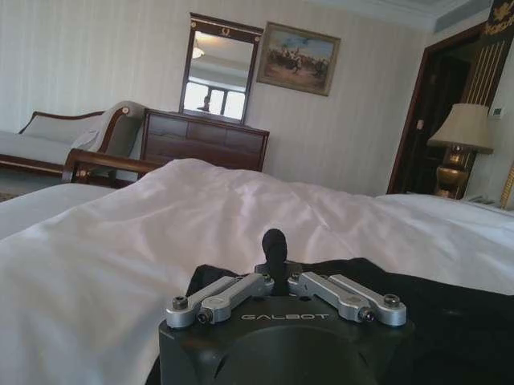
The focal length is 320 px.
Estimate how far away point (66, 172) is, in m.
1.458
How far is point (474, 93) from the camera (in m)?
2.618
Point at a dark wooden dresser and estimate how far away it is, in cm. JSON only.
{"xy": [173, 135], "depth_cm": 294.3}
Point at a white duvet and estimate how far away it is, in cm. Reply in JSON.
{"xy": [90, 276], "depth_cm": 29.1}
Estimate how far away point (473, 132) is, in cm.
222.8
